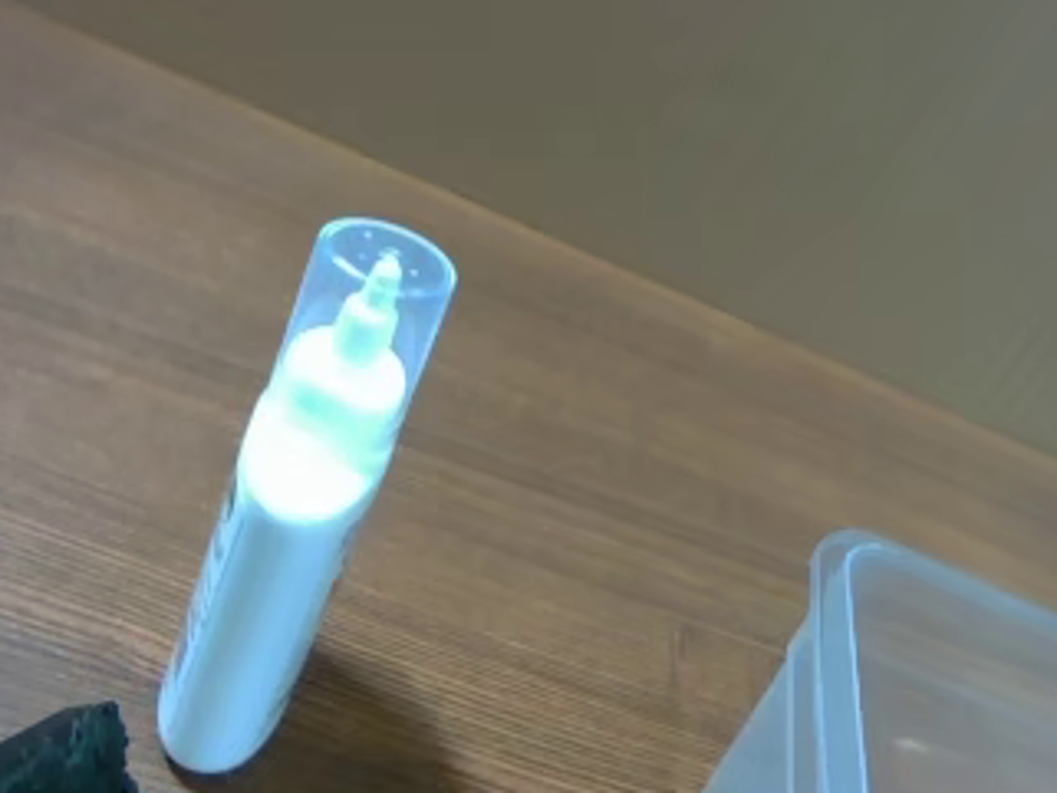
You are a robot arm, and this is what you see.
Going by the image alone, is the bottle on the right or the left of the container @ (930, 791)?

left

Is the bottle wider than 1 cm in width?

yep

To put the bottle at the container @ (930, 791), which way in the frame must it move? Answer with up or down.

down

